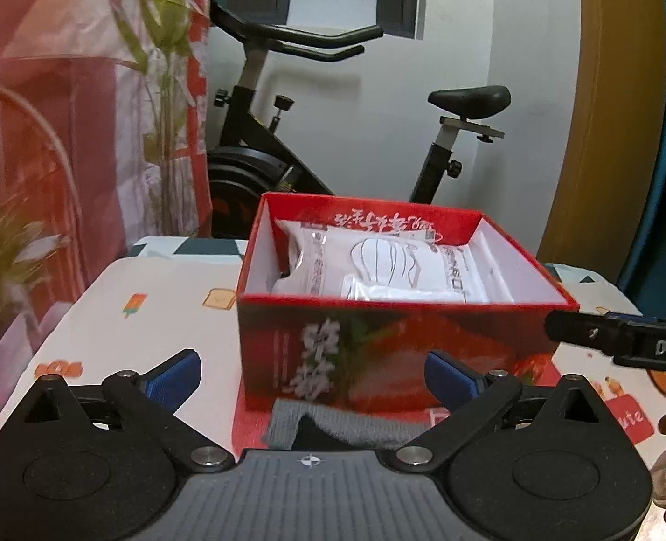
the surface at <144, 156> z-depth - 20.1 in
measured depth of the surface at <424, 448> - 2.4 in
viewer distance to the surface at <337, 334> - 9.7 in
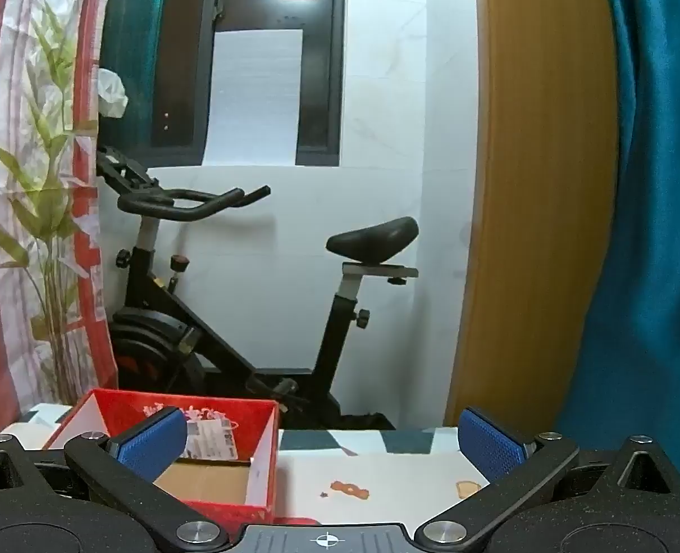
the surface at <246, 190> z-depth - 51.4 in
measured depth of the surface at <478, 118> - 29.5 in
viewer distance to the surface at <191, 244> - 52.5 in
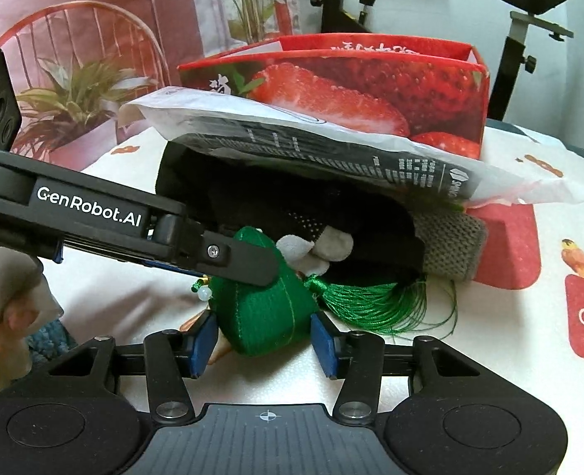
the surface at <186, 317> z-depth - 7.5 in
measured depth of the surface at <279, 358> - 6.4 in
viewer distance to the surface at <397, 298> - 6.9 in
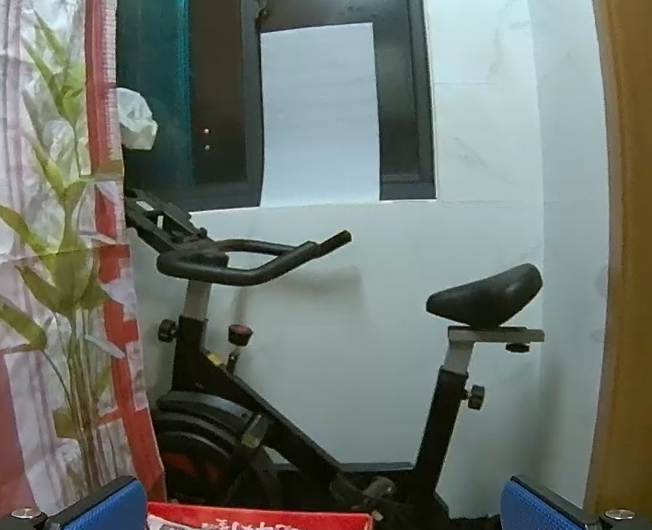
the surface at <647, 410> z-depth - 27.4 in
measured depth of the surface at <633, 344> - 27.3 in
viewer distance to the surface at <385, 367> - 53.9 in
